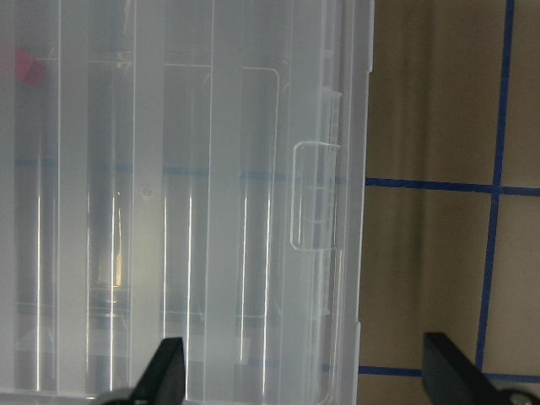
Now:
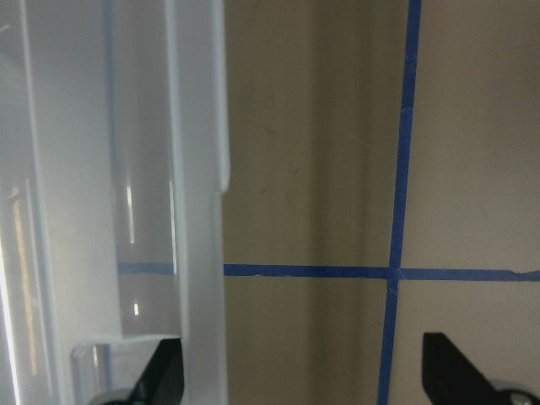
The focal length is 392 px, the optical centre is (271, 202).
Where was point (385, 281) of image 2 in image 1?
[489, 194]
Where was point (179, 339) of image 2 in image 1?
on the gripper
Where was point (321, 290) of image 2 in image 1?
[444, 199]
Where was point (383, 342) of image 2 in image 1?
[487, 240]
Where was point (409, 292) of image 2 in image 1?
[508, 203]
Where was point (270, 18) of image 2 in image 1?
[417, 18]
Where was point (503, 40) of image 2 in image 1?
out of view
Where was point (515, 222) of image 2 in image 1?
out of view
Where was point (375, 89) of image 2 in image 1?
[483, 64]
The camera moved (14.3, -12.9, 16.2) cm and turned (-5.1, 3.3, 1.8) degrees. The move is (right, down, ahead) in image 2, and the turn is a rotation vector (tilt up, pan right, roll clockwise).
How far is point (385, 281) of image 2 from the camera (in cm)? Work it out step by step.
In image 1: (489, 194)
Lens distortion: small
Without the rotation = (489, 194) rotated by (5.1, -3.3, -1.8) degrees = (461, 153)
Parallax in y = 153 − 281 = -128 px
Pixels from centre = 153 − 202 = -49 px
Depth = (focal length × move down − pixels from centre × move ahead) / parallax = (392 × (-12.9) − (-49) × 16.2) / (-128) = (-5056.8 − (-793.8)) / (-128) = -4263 / (-128) = 33.3 cm
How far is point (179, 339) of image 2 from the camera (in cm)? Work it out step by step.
In image 1: it moves with the camera, so can't triangulate
Estimated depth ≈ 14.1 cm
